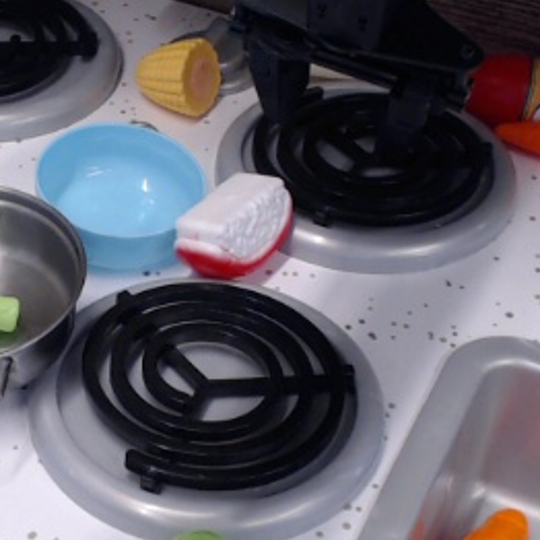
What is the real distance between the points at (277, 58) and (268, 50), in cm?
0.5
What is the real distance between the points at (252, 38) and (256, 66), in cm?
1.5
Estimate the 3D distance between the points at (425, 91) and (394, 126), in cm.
2.6
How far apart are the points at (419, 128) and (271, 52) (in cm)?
6.7
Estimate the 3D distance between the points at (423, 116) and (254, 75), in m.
0.07
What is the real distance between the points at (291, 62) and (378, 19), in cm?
7.3
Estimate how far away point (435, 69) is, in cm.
48.5
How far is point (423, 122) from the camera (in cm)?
50.0
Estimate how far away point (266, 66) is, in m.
0.51
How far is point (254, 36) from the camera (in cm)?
50.5
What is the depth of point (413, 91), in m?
0.49
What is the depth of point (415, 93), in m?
0.49
